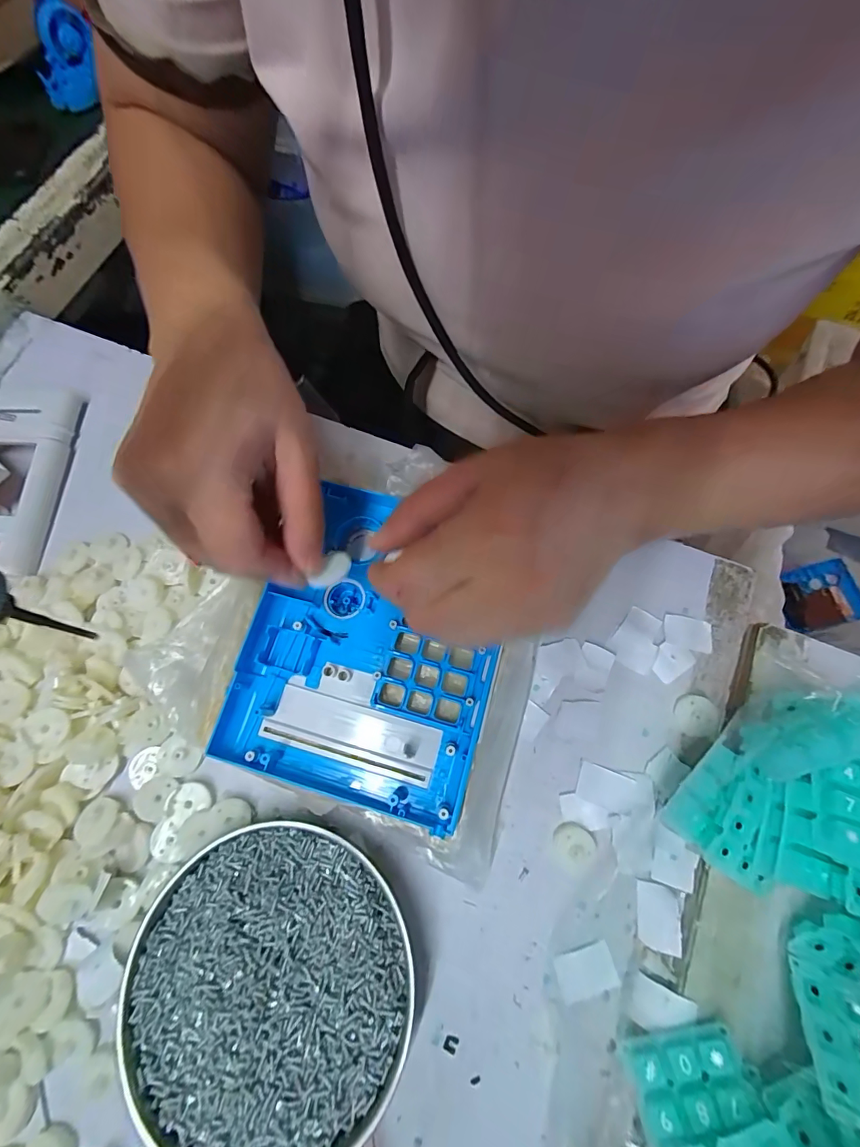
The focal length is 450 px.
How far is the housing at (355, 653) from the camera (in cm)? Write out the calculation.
Endpoints: (393, 496), (292, 786)
Physical span: about 17.4 cm
Span in pixels = sqrt((393 - 292)^2 + (786 - 496)^2) = 307 px
Distance from the camera = focal length * physical span / span in pixels = 450 * 17.4 / 307 = 25.5 cm
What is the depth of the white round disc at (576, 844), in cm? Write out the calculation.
Endpoints: (573, 823), (574, 872)
Physical span: about 2.6 cm
Span in pixels = sqrt((574 - 573)^2 + (872 - 823)^2) = 49 px
Distance from the camera = focal length * physical span / span in pixels = 450 * 2.6 / 49 = 23.9 cm
